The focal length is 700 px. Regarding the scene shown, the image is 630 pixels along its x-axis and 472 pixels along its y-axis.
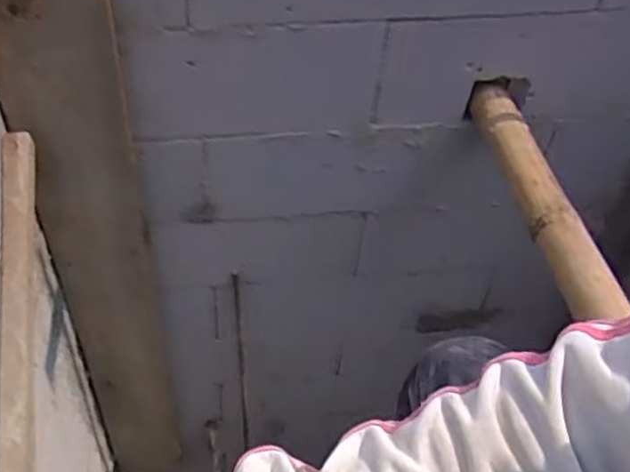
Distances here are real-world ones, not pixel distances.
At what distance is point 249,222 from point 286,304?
0.990ft

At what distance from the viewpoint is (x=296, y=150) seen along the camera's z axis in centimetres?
119.2

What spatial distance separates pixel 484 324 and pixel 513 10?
0.80m

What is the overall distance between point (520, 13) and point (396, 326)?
80.9 centimetres

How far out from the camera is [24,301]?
97.3 cm

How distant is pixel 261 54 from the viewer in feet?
3.41

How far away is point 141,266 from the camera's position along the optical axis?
1325 mm

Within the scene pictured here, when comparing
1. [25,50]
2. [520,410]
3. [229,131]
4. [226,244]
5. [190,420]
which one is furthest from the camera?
[190,420]

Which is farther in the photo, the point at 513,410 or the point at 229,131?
the point at 229,131

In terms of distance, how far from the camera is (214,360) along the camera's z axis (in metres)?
1.68

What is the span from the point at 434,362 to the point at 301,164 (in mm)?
591

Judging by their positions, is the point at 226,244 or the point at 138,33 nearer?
the point at 138,33

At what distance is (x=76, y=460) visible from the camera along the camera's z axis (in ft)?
5.36

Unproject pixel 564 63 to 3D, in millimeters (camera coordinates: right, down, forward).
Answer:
(393, -275, 1164)

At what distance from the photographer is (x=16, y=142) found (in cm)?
98.4

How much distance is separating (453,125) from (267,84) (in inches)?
13.21

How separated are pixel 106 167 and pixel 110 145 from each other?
0.05 metres

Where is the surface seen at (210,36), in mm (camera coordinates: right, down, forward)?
(-150, -288, 995)

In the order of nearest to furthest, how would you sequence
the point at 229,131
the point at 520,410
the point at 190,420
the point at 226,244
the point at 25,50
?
the point at 520,410 → the point at 25,50 → the point at 229,131 → the point at 226,244 → the point at 190,420

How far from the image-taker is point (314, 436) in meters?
1.94

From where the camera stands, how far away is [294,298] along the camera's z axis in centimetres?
153.8

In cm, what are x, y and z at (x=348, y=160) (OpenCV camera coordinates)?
(5.6, -13.1, 123.0)

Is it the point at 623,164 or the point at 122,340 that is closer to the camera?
the point at 623,164
